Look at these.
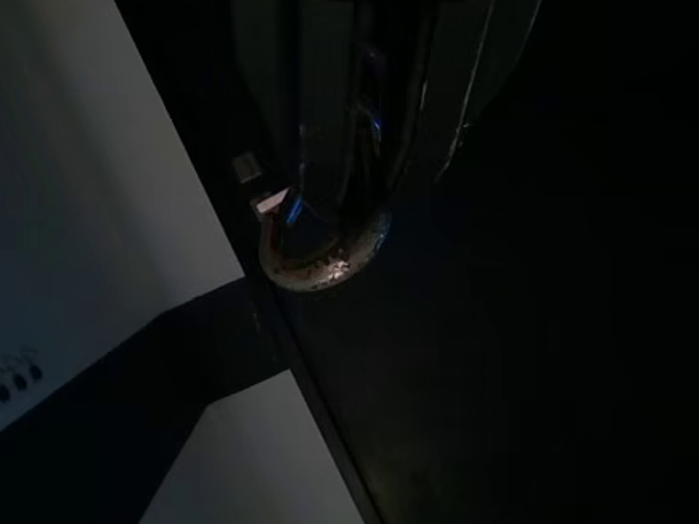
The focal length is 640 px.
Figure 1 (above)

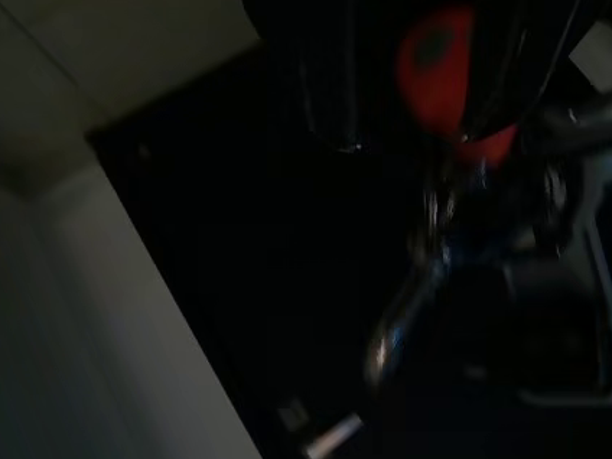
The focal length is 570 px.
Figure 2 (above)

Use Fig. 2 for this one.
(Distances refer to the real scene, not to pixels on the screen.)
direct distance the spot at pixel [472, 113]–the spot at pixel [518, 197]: 145 mm
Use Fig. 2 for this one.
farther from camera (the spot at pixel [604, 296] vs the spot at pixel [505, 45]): The spot at pixel [604, 296]
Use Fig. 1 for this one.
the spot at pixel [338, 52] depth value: 72 mm
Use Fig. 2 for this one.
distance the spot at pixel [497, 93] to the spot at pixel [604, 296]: 197 mm
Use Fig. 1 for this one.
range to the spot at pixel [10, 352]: 735 mm
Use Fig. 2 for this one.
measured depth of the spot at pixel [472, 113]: 96 mm
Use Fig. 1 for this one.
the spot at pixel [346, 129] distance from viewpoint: 81 mm
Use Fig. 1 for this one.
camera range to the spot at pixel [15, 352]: 741 mm
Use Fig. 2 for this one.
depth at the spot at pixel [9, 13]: 1032 mm
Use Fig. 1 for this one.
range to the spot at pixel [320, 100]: 78 mm
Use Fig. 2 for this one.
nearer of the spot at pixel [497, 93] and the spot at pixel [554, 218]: The spot at pixel [497, 93]
